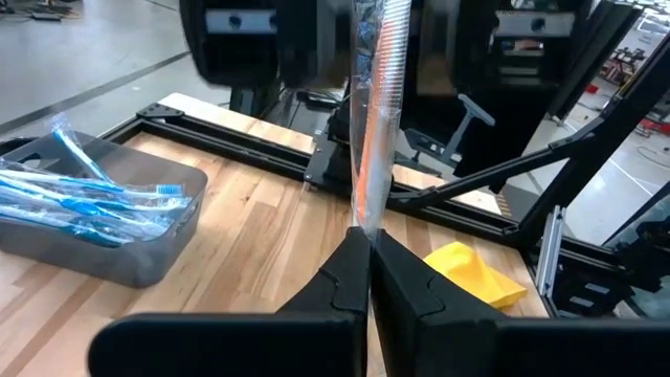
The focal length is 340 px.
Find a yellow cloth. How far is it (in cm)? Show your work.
Position in the image: (454, 260)
Opposite edges: (439, 249), (515, 302)
Size in pixels = √((515 − 439)² + (302 − 249)²) = 93 px
Real size ≈ 13.2 cm
Depth = focal length × real size / size in pixels = 340 × 13.2 / 93 = 48.3 cm
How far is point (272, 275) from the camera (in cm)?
43.7
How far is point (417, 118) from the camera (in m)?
2.056
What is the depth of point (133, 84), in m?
2.646
